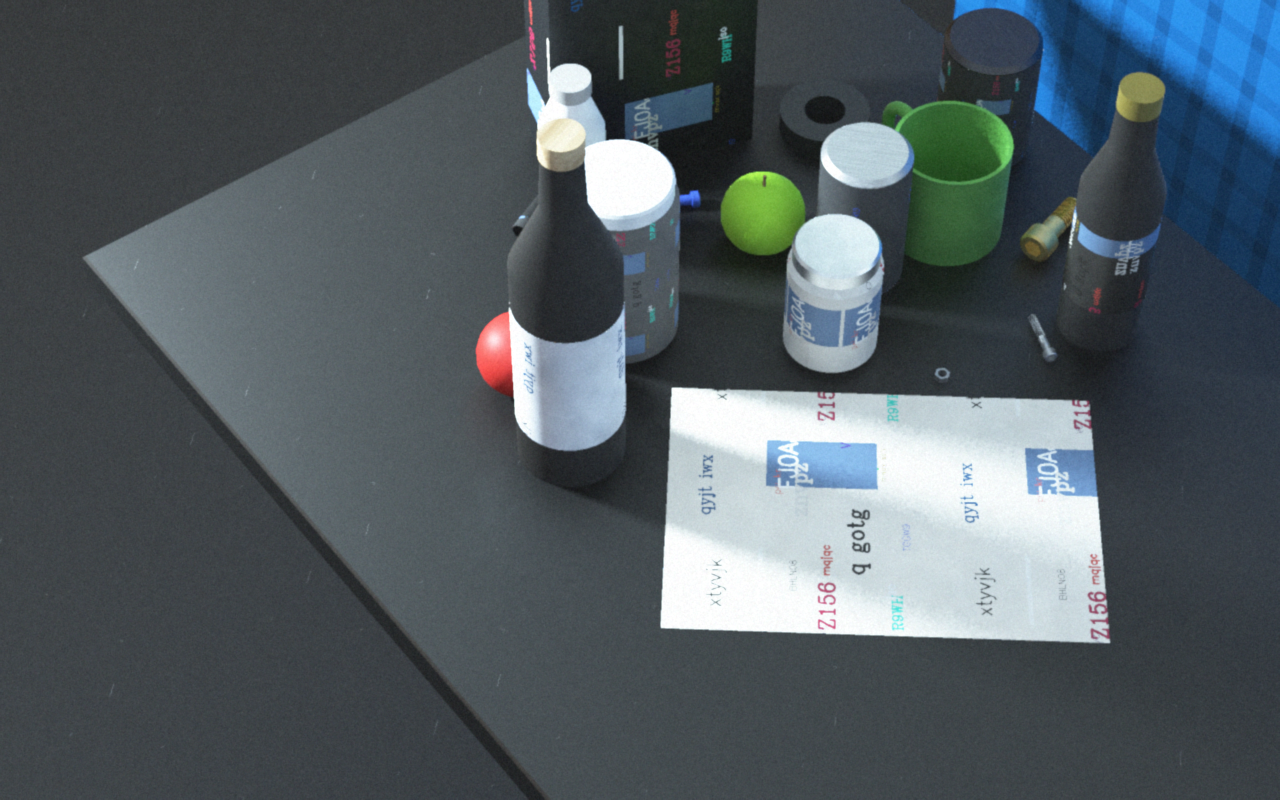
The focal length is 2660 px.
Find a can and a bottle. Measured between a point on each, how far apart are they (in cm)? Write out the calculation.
Can: at (870, 185), depth ≈ 186.7 cm
Bottle: at (1116, 225), depth ≈ 182.6 cm
Difference in the image plane ≈ 16.8 cm
Depth difference = 186.7 - 182.6 = 4.1 cm
Straight-line distance = √(difference in the image plane² + depth difference²) = √(16.8² + 4.1²) = 17.3 cm
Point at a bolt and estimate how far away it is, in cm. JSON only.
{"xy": [1048, 232], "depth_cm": 196.9}
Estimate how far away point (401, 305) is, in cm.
195.6
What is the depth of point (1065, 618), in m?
1.771
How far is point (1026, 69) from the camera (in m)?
1.965
